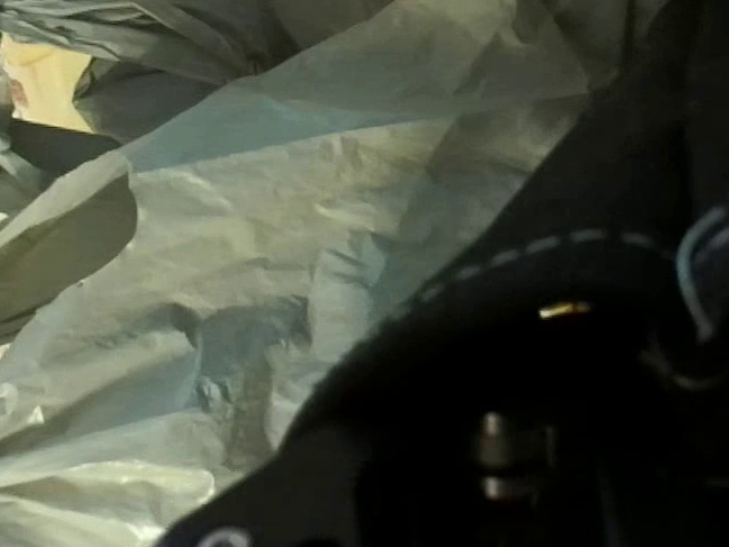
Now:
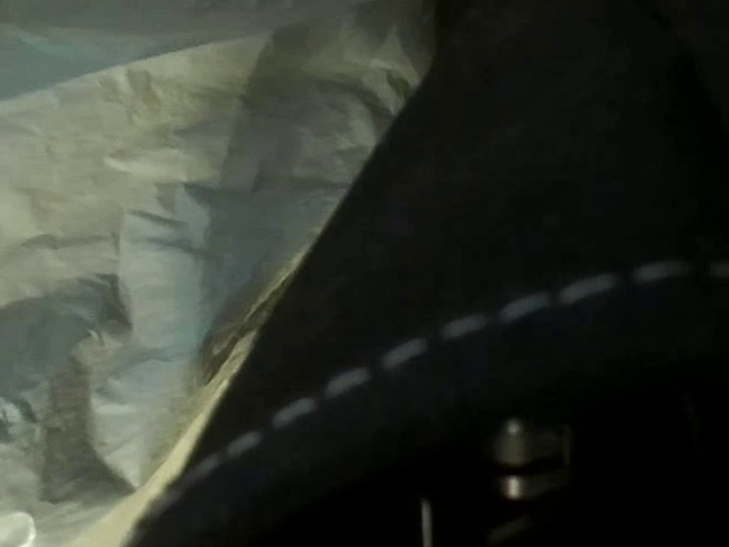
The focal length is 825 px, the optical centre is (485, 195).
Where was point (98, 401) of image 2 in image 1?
[276, 396]
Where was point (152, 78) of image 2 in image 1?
[359, 145]
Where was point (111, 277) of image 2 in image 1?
[304, 300]
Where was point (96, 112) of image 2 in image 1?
[313, 167]
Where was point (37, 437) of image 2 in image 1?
[228, 414]
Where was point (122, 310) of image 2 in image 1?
[307, 327]
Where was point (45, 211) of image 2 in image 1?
[265, 239]
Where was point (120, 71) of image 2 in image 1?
[336, 137]
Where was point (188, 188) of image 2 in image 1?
[373, 236]
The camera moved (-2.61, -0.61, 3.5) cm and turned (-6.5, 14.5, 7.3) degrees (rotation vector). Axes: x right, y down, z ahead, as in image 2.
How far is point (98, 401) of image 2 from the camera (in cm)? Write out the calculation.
Same point in image 1: (276, 396)
Lens distortion: small
Corrected for the turn = (276, 396) rotated by (6.5, -14.5, -7.3) degrees = (67, 354)
Disparity in y = 354 - 401 = -47 px
Pixels from centre = 354 - 195 = 159 px
Depth = (focal length × move down - pixels from centre × move ahead) / disparity = (825 × (-0.61) - 159 × 3.5) / (-47) = (-503.25 - 556.5) / (-47) = -1059.75 / (-47) = 22.5 cm
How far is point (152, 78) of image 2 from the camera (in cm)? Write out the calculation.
Same point in image 1: (359, 145)
Lens distortion: small
Corrected for the turn = (359, 145) rotated by (6.5, -14.5, -7.3) degrees = (116, 74)
Disparity in x = 116 - 152 = -36 px
Pixels from centre = 116 - 485 = -369 px
Depth = (focal length × move right - pixels from centre × move ahead) / disparity = (825 × (-2.61) - (-369) × 3.5) / (-36) = (-2153.25 - (-1291.5)) / (-36) = -861.75 / (-36) = 23.9 cm
